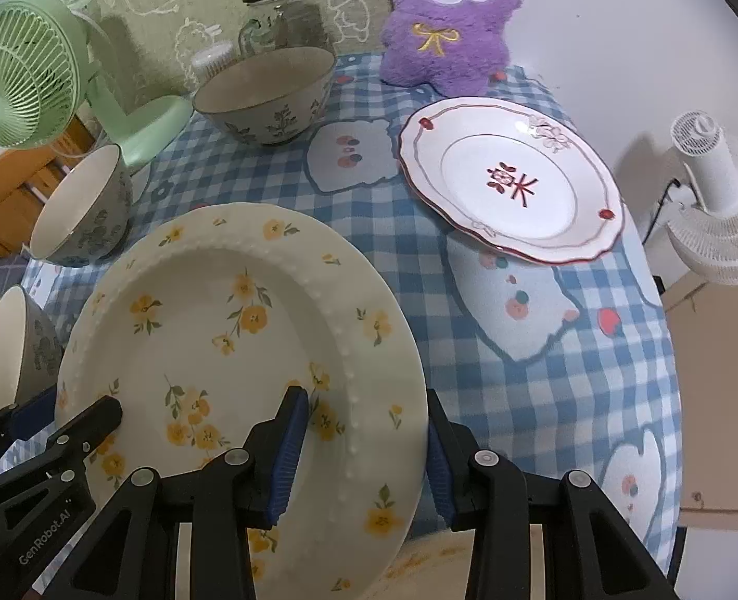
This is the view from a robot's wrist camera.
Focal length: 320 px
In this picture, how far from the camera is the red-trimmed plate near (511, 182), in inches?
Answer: 8.7 in.
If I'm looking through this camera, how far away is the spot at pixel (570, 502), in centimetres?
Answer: 5.4 cm.
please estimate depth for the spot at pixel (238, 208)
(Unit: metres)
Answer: 0.141 m.
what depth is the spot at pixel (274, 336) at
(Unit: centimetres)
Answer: 13.5 cm.
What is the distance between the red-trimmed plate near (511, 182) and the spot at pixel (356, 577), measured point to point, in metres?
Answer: 0.261 m.
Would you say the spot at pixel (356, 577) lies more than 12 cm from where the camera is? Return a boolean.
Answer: False
